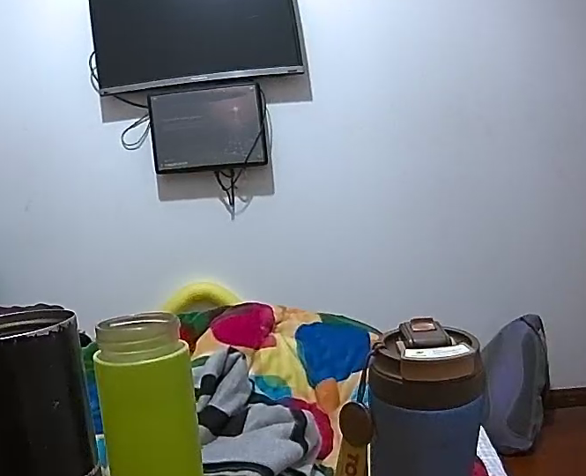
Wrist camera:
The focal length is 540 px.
Q1. How much is the distance from the lid near (426,360) to the green bottle near (154,448) (meters)? Round it.
A1. 0.2 m

Q2. What depth would a depth sensor at the camera report for the green bottle near (154,448) (meters)? Round it.
A2. 0.3 m

Q3. Of the lid near (426,360) and the spot at pixel (300,51), which is a longer way from the camera?
A3. the spot at pixel (300,51)

Q4. Estimate how far from the lens the spot at pixel (426,173) is. Give it in meters. Round it.
A4. 2.0 m

Q5. From the camera, how far is the spot at pixel (237,152) (meters)? Round it.
A5. 1.9 m

